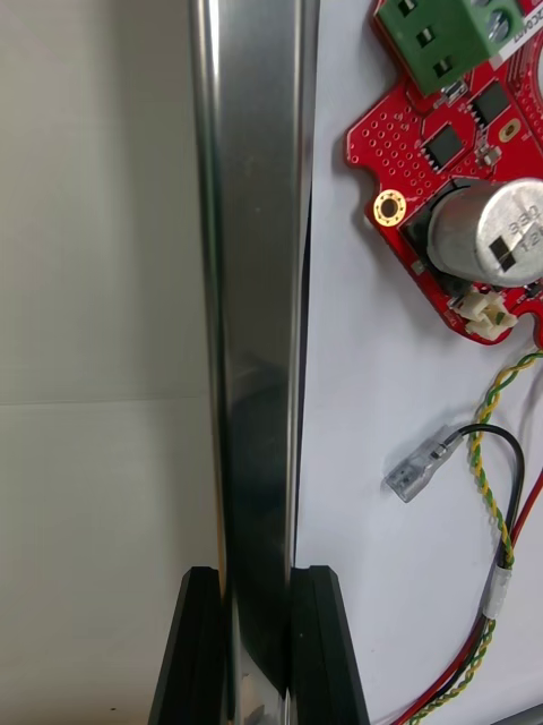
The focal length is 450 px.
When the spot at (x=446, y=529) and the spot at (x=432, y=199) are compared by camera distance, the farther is the spot at (x=446, y=529).
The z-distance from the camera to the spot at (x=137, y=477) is 129 mm.
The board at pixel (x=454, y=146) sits 108 mm from the camera.
